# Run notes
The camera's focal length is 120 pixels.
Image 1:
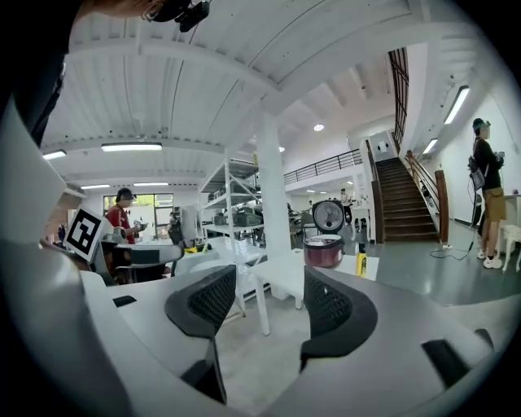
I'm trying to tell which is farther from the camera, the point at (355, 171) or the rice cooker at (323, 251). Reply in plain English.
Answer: Comparing the point at (355, 171) with the rice cooker at (323, 251), the object at greater depth is the point at (355, 171).
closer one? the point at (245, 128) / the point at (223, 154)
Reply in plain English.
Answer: In the depth comparison of the point at (245, 128) and the point at (223, 154), the closer one is the point at (245, 128).
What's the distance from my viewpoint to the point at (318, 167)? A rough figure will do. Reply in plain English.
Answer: The photo places the point at (318, 167) at a depth of 21 ft.
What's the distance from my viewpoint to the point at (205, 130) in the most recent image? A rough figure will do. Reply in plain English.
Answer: In camera coordinates, the point at (205, 130) in the most recent image has a depth of 7 ft.
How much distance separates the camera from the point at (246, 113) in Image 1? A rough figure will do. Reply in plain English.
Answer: The camera sees the point at (246, 113) in Image 1 at a depth of 6 ft.
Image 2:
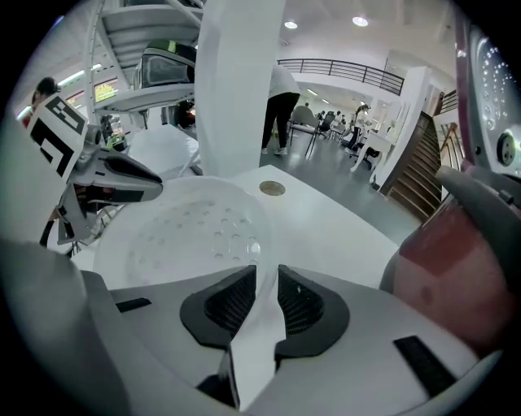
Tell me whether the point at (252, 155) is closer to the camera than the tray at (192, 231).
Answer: no
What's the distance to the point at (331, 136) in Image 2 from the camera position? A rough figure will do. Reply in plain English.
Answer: The distance between the lens and the point at (331, 136) in Image 2 is 12 ft.
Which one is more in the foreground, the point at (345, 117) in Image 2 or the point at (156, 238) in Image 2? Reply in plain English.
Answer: The nearer to the camera, of the point at (345, 117) in Image 2 and the point at (156, 238) in Image 2, is the point at (156, 238) in Image 2.
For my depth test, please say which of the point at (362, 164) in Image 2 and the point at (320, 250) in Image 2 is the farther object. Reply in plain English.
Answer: Seen from the camera, of the point at (362, 164) in Image 2 and the point at (320, 250) in Image 2 the further one is the point at (362, 164) in Image 2.
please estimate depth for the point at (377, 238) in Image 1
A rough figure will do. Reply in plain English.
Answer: Looking through the camera, the point at (377, 238) in Image 1 is about 6 ft away.
